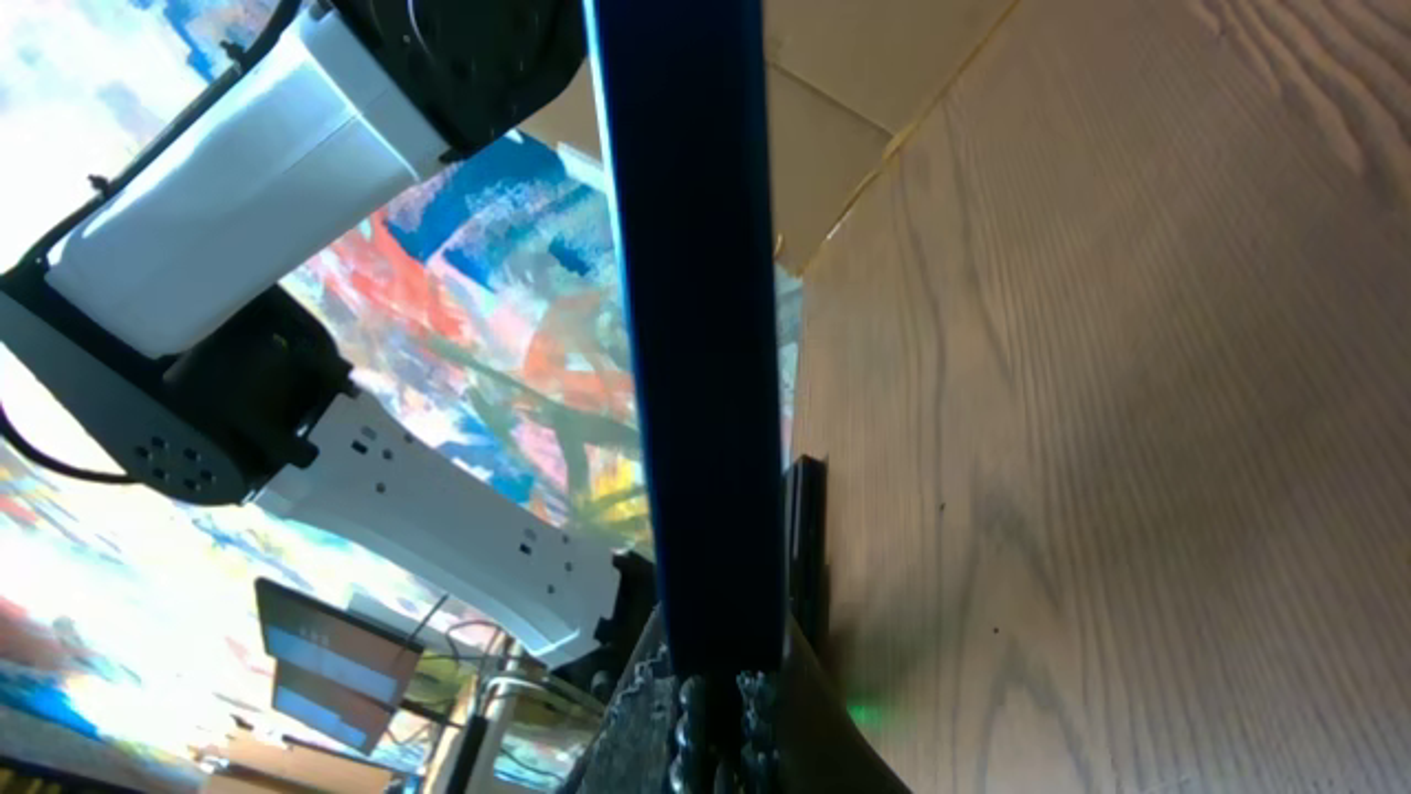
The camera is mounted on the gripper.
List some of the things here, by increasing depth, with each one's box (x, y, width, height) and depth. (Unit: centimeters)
1. cardboard box: [520, 66, 368, 205], 81.0 cm
2. colorful abstract painting: [0, 0, 650, 790], 106.0 cm
3. computer monitor: [256, 578, 167, 170], 179.7 cm

